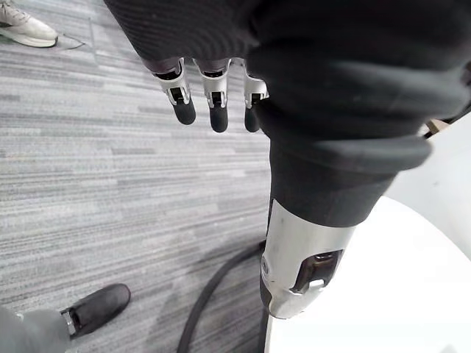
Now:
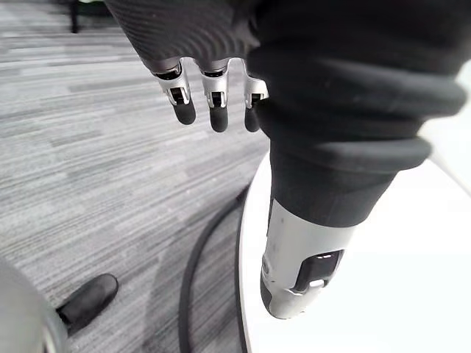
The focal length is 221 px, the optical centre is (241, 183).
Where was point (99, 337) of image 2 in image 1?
[98, 348]
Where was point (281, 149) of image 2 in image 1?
on the gripper
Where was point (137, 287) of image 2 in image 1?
[146, 308]
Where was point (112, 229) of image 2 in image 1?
[140, 243]
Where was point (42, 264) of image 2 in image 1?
[71, 259]
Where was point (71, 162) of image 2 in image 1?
[123, 172]
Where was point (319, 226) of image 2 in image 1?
on the gripper
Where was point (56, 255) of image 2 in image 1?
[85, 254]
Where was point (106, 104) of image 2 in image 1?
[166, 127]
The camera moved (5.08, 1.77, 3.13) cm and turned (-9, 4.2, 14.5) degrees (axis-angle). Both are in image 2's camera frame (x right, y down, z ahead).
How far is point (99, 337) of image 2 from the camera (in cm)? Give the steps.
In image 1: (98, 348)
Lens distortion: small
Corrected for the turn = (98, 348) rotated by (9, -4.2, -14.5) degrees = (131, 334)
Parallax in x = 131 − 99 = 32 px
Pixels from centre = 131 − 241 = -110 px
Depth = (focal length × move right − pixels from centre × move ahead) / parallax = (221 × 5.08 − (-110) × 3.13) / 32 = (1122.68 − (-344.3)) / 32 = 1466.98 / 32 = 45.8 cm
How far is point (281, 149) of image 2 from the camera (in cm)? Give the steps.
In image 1: it moves with the camera, so can't triangulate
Depth ≈ 7.6 cm
